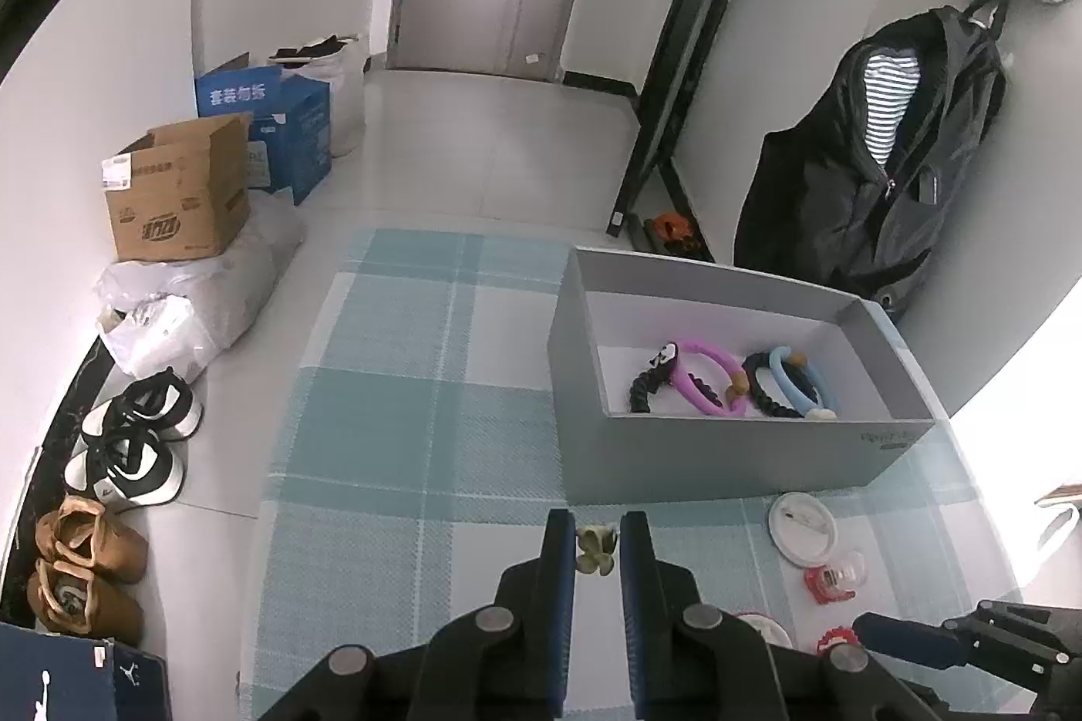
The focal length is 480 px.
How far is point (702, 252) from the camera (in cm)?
106.7
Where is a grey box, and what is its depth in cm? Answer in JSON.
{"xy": [718, 453], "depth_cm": 17.8}
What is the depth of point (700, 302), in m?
0.242
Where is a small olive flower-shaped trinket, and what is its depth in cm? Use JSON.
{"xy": [596, 549], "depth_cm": 12.3}
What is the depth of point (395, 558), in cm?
16.2
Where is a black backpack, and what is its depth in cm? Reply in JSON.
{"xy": [888, 179], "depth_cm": 36.1}
